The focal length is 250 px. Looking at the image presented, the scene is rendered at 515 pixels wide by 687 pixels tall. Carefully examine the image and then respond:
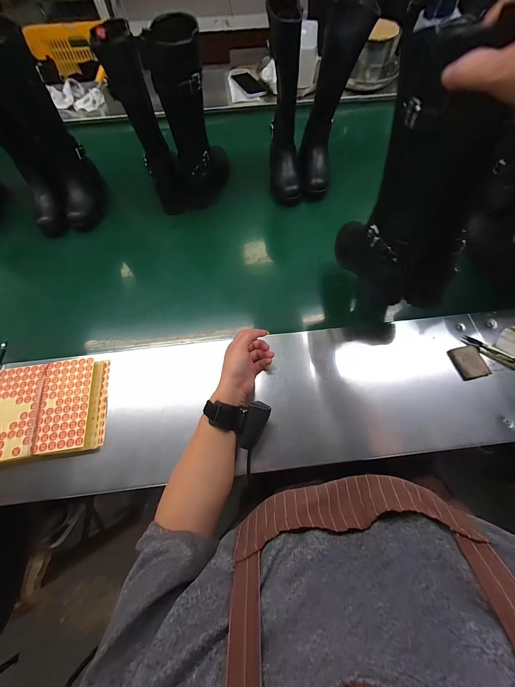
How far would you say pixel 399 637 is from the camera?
14.9 centimetres

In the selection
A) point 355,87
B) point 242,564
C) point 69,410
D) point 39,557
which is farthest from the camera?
point 355,87

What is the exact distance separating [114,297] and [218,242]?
0.374m

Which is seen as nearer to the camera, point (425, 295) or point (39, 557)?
point (425, 295)

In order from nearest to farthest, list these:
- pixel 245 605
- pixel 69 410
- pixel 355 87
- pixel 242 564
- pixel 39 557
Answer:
pixel 245 605, pixel 242 564, pixel 69 410, pixel 39 557, pixel 355 87

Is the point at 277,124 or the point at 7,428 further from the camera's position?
the point at 277,124

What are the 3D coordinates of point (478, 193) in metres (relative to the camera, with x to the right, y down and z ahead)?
(0.479, -0.324, 0.539)

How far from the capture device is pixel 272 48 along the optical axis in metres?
0.502

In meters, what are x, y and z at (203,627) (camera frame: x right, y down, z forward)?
(-0.039, 0.208, 0.182)

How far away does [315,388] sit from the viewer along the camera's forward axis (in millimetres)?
879

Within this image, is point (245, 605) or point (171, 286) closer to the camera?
point (245, 605)

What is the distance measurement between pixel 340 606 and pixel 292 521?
74 millimetres

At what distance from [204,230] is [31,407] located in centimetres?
63.2

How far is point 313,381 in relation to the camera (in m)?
0.878

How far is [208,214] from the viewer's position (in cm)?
76.9

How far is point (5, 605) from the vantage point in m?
0.491

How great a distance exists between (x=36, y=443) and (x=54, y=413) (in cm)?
4.9

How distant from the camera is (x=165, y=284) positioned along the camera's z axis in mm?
813

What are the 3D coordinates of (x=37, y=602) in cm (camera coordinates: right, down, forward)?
(-57.4, 67.6, 65.0)

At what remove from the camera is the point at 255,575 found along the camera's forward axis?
8.15 inches

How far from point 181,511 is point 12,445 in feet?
1.005

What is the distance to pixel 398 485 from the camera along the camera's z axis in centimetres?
26.0

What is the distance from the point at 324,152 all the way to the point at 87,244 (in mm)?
693
